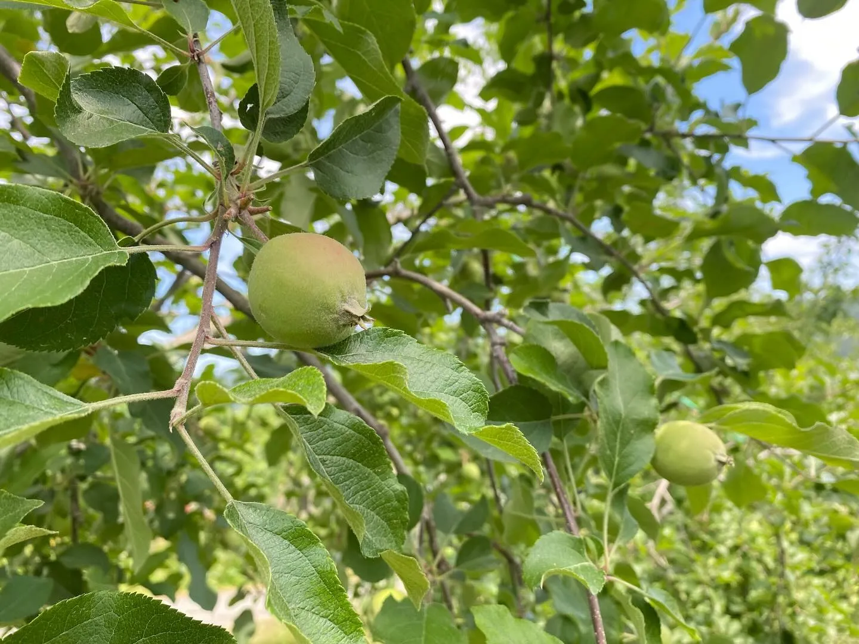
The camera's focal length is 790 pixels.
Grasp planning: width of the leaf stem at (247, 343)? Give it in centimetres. Just about 0.2 centimeters.
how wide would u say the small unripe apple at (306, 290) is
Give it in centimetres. About 3.7 centimeters, judging by the image.
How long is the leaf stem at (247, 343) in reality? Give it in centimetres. 2.9 centimeters, roughly.
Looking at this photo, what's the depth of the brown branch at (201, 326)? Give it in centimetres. The brown branch at (201, 326) sits about 25.1 centimeters away.
